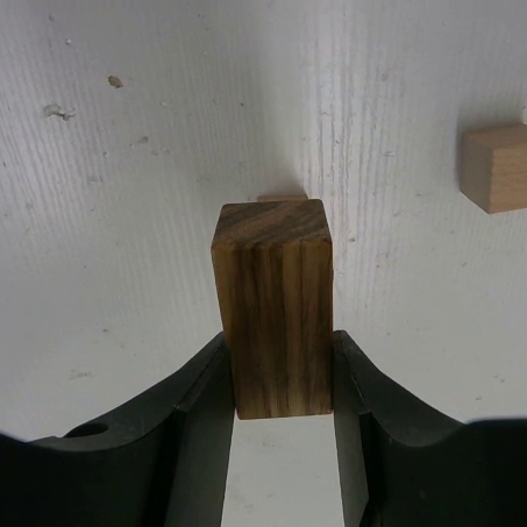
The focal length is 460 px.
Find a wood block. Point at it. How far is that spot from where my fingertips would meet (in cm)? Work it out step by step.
Where the fingertips would meet: pixel (285, 342), depth ≈ 14.9 cm
Wood block: pixel (271, 247), depth ≈ 11.2 cm
Forward = object depth − fingertip depth = 11.2 − 14.9 = -3.7 cm
Right of the fingertips ≈ -0.2 cm
Down from the fingertips ≈ -2.8 cm
Straight-line distance = √(forward² + right² + down²) = √((-3.7)² + (-0.2)² + (-2.8)²) = 4.6 cm
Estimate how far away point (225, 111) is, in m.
0.20
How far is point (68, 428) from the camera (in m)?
0.27
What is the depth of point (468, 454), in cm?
3.6
